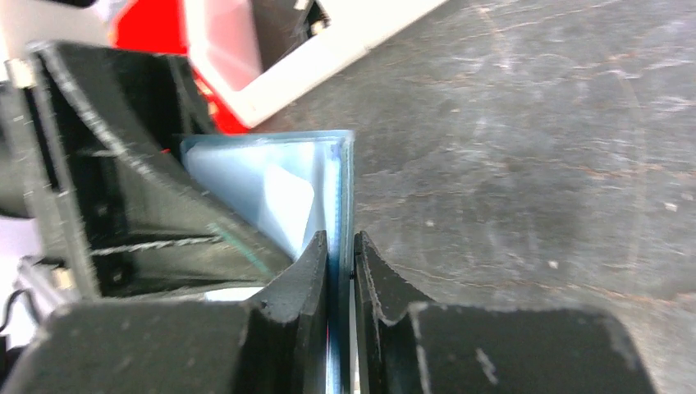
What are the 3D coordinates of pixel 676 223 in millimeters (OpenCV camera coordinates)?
(154, 12, 163)

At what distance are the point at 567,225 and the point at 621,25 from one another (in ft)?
0.364

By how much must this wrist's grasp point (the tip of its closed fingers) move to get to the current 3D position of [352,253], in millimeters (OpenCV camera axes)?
(4, 2, -28)

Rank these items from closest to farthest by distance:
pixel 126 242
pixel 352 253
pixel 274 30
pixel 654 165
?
pixel 352 253 → pixel 126 242 → pixel 654 165 → pixel 274 30

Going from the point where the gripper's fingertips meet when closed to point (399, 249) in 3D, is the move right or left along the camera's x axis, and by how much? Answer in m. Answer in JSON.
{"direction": "right", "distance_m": 0.037}

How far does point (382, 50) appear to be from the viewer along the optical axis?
0.891ft

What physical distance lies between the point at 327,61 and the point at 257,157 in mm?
131

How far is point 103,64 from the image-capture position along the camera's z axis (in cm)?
13.4

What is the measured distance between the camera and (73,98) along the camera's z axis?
0.392 ft

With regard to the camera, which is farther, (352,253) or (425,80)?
(425,80)

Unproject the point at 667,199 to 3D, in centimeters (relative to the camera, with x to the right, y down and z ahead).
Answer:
(15.2, 0.1, 16.6)

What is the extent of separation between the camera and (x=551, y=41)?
20.6 centimetres

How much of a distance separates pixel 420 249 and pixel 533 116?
0.339ft

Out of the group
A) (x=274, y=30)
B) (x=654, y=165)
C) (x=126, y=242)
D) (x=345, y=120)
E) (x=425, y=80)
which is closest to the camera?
(x=126, y=242)

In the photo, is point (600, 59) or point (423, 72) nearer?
point (600, 59)

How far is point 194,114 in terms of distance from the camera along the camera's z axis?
180 millimetres

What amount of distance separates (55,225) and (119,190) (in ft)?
0.087

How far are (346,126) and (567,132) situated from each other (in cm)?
14.9

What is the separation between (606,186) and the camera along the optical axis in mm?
180

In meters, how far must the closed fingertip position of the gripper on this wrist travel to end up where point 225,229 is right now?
0.049

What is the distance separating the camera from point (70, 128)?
126 mm

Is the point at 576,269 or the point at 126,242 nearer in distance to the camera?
the point at 126,242

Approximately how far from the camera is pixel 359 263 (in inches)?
4.16

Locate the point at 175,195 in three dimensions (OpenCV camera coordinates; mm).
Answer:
(-69, -1, 143)

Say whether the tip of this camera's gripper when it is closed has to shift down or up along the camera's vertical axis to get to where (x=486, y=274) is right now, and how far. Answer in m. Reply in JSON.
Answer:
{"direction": "down", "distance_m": 0.028}

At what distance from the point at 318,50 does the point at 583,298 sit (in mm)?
222

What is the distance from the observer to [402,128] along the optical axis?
251 mm
